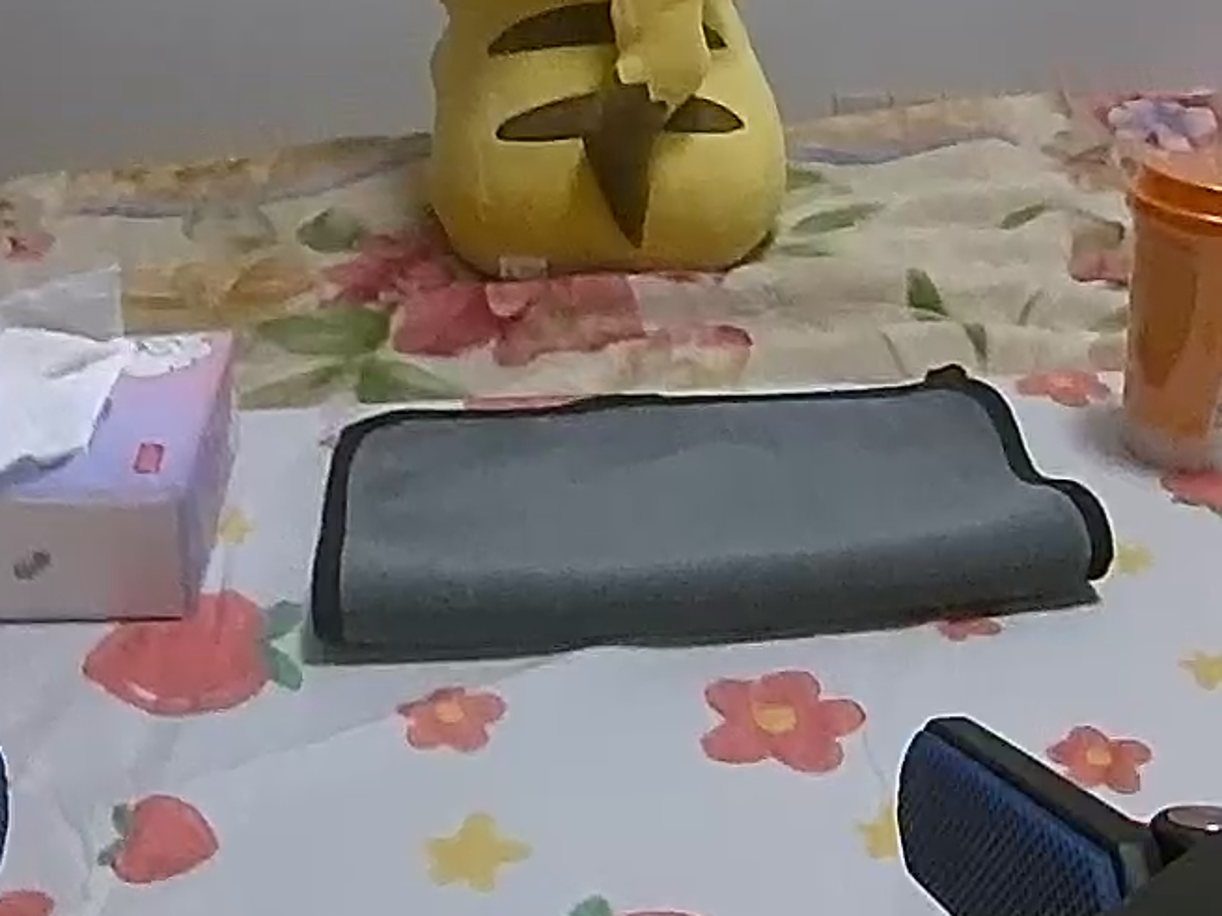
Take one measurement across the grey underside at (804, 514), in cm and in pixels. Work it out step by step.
True size: about 28.6 cm
Opposite edges: (336, 541), (1070, 500)
Size in the image = sqrt((1070 - 336)^2 + (541 - 500)^2) = 735 px
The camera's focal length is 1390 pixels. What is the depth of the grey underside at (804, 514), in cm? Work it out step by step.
Depth = focal length * true size / size in the image = 1390 * 28.6 / 735 = 54.1 cm
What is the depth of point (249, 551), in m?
0.560
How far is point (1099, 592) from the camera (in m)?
0.500
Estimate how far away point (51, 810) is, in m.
0.410
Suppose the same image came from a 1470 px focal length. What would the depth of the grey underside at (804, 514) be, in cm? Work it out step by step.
Depth = focal length * true size / size in the image = 1470 * 28.6 / 735 = 57.2 cm
